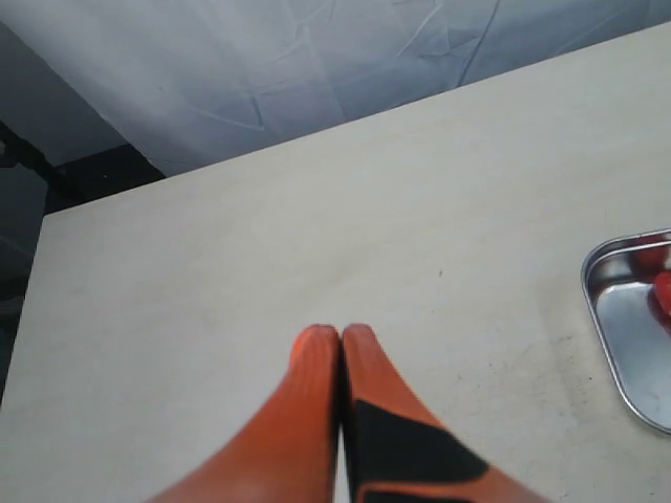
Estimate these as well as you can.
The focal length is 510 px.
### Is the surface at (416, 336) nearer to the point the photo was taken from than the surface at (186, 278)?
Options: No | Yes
Yes

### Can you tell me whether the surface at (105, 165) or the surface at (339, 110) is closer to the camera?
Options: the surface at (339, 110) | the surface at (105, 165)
the surface at (339, 110)

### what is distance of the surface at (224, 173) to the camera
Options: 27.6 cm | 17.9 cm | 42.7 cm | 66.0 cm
66.0 cm

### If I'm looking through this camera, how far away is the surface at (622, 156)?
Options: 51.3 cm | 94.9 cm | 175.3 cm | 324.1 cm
51.3 cm

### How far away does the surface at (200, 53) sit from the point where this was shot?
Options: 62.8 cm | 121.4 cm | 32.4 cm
62.8 cm

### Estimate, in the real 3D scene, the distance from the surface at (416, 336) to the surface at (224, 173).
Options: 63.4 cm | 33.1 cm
33.1 cm

